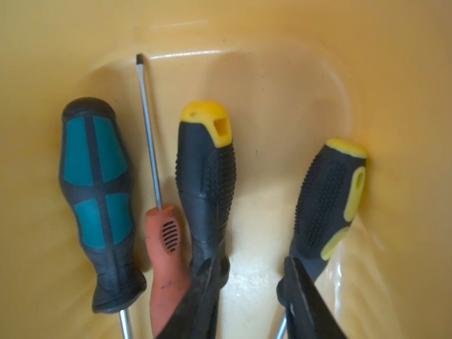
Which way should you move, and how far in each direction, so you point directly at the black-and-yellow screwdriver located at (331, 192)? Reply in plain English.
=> To center the black-and-yellow screwdriver located at (331, 192) on the tool axis, the gripper moves 3.2 cm right and 3.0 cm up.
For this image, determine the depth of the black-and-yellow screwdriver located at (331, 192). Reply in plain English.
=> From the viewpoint of this photo, the black-and-yellow screwdriver located at (331, 192) is 9.1 cm away.
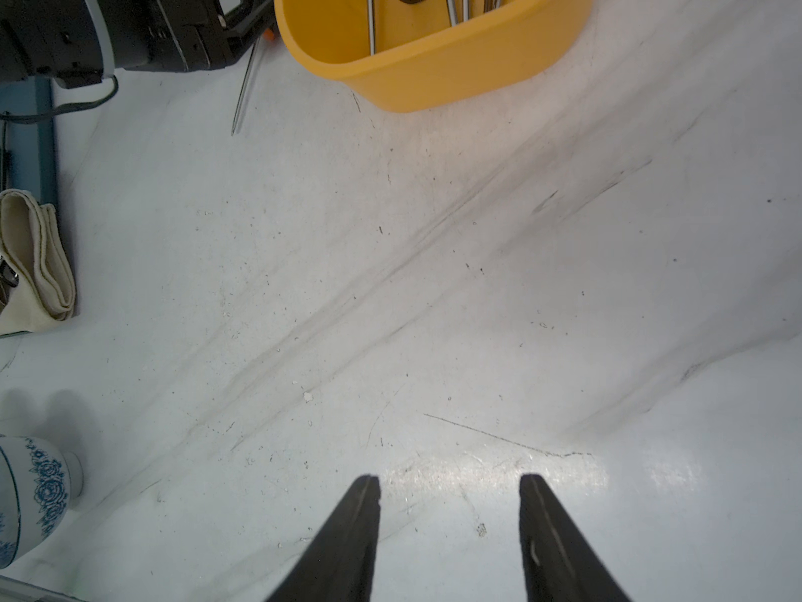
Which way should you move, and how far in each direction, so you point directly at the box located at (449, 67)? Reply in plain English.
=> To center the box located at (449, 67) on the tool axis, the gripper moves 0.2 cm left and 10.9 cm up.
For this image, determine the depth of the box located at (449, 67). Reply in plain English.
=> From the viewpoint of this photo, the box located at (449, 67) is 16.0 cm away.
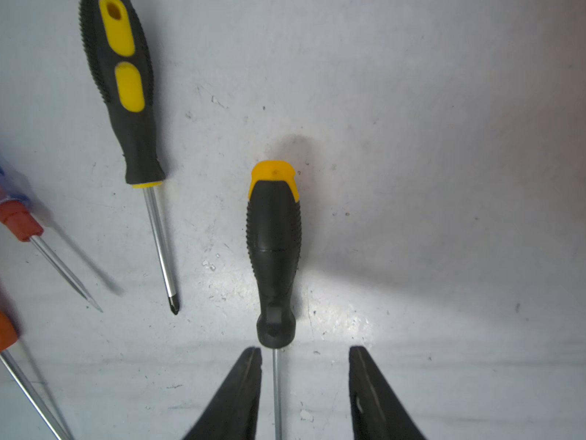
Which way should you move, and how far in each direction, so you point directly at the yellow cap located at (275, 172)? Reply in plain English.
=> To center the yellow cap located at (275, 172) on the tool axis, the gripper moves 1.4 cm left and 5.8 cm up.
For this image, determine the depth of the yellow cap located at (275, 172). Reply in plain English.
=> From the viewpoint of this photo, the yellow cap located at (275, 172) is 10.7 cm away.
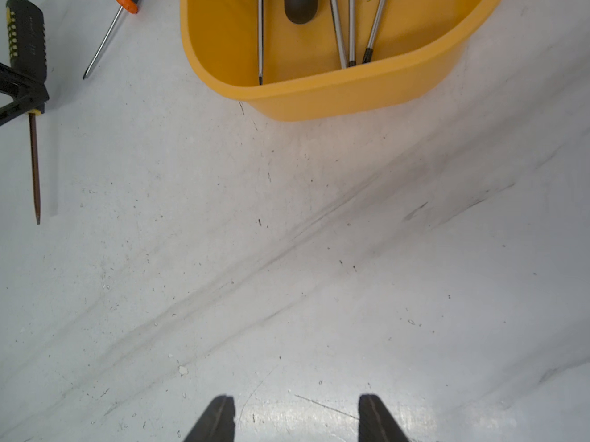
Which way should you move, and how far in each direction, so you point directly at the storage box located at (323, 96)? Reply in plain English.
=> To center the storage box located at (323, 96) on the tool axis, the gripper moves 1.3 cm right and 8.1 cm up.
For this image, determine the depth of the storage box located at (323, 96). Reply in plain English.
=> From the viewpoint of this photo, the storage box located at (323, 96) is 15.6 cm away.
